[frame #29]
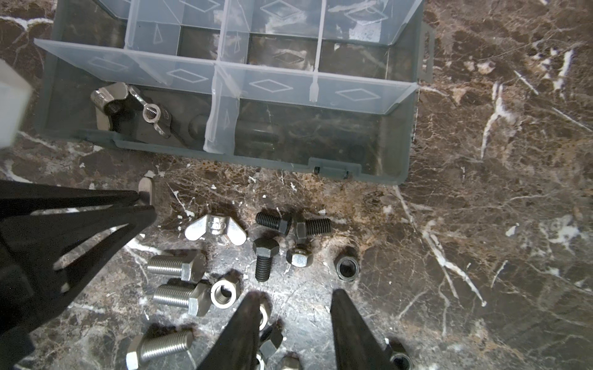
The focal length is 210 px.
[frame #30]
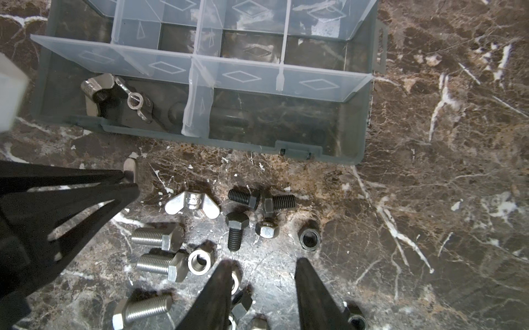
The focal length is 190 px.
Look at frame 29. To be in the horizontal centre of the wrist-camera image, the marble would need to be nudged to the left.
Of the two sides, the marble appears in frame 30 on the right.
